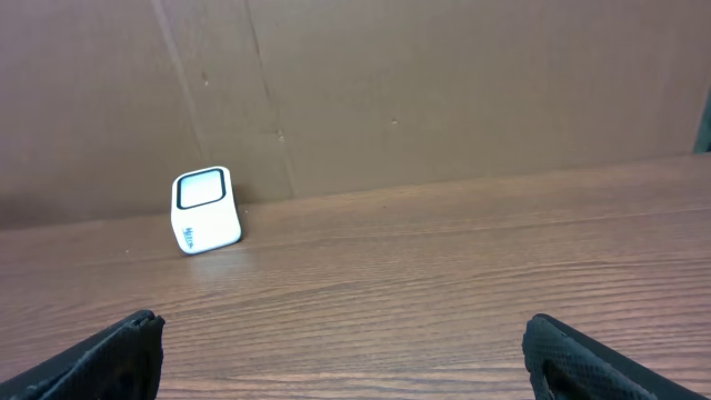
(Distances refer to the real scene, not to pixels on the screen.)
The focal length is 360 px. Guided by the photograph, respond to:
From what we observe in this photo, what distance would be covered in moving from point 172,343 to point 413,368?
0.245 metres

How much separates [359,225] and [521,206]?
9.19 inches

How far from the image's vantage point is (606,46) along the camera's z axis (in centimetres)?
52.0

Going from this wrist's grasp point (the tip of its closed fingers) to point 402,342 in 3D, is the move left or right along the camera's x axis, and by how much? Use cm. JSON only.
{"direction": "right", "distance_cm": 4.5}

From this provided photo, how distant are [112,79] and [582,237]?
73.6 cm

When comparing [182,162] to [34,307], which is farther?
[182,162]

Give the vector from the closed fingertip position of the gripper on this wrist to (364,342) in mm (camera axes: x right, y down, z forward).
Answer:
(12, 98, 235)

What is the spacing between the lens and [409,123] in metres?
0.593

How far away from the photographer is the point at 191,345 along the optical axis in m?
0.361

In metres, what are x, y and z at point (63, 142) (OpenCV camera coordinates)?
(-0.532, -0.103, 0.658)

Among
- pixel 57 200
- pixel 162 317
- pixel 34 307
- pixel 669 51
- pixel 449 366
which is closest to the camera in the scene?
pixel 449 366

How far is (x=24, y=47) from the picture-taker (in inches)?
23.01

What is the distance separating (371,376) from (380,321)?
0.062 m

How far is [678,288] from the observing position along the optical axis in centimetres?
33.1

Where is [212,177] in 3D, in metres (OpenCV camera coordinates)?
(-0.222, -0.034, 0.572)

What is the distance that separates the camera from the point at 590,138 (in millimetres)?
581

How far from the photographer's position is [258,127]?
0.614 meters

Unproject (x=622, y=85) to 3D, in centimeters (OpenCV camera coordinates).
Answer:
(41.1, -17.3, 54.2)

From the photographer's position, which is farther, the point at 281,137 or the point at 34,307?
the point at 281,137

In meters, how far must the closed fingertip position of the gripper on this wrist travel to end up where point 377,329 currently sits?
0.265

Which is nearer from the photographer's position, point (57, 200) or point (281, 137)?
point (281, 137)

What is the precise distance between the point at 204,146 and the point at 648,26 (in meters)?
0.709

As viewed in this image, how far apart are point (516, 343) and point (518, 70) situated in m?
0.414

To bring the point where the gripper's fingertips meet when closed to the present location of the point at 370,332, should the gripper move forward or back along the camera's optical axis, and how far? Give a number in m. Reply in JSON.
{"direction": "forward", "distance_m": 0.245}

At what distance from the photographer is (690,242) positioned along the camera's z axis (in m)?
0.386

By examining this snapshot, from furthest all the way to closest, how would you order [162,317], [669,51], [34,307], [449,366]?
[669,51], [34,307], [162,317], [449,366]

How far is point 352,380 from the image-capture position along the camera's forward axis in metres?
0.297
